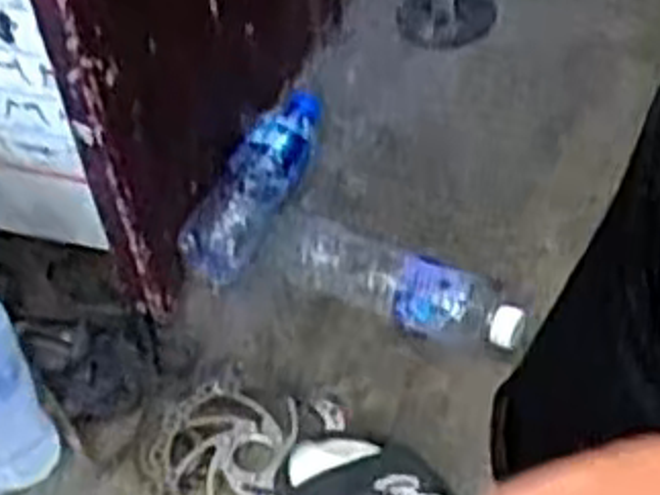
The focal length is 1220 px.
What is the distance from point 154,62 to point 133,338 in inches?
9.10

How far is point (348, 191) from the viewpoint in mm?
1188

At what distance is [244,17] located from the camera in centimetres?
115.5

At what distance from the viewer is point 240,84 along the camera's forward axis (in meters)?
1.147

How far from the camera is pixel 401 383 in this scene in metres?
1.001

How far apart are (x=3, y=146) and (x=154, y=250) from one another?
0.513 feet

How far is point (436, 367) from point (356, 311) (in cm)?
8.3

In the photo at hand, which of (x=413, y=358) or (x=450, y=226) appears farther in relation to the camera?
(x=450, y=226)

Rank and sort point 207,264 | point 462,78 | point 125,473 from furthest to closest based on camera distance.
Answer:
point 462,78, point 207,264, point 125,473

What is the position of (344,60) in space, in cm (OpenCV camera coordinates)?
(1.5, -19.2, 126.5)

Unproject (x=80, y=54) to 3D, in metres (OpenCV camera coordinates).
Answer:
(-0.169, -0.131, 0.850)

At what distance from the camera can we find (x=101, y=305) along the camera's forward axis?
1.076 metres

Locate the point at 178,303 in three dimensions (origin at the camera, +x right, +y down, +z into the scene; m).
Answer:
(-0.130, 0.049, 1.060)

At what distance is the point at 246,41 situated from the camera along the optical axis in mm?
1163

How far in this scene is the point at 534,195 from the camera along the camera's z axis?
109.4cm

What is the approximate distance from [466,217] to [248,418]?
294 millimetres

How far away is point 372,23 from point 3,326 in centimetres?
57.8

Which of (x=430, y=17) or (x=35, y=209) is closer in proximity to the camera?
(x=35, y=209)

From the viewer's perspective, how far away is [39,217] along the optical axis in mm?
1109

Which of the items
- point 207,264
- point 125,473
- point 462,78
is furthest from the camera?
point 462,78

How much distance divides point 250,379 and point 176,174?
193 millimetres

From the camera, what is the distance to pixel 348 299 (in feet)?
3.428

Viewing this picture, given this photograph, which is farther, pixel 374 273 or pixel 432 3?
pixel 432 3
